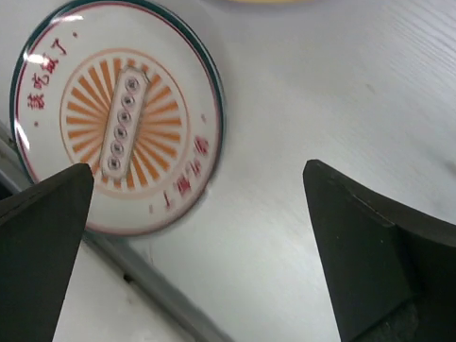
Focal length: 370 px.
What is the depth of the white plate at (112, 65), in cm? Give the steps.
True size: about 17.8 cm
Edges: (32, 36), (205, 184)
Size in pixels = sqrt((205 - 32)^2 + (184 - 36)^2) = 228 px
Depth = focal length * true size / size in pixels = 370 * 17.8 / 228 = 28.9 cm
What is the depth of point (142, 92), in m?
0.285
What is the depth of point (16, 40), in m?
0.328
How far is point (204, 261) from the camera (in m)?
0.298
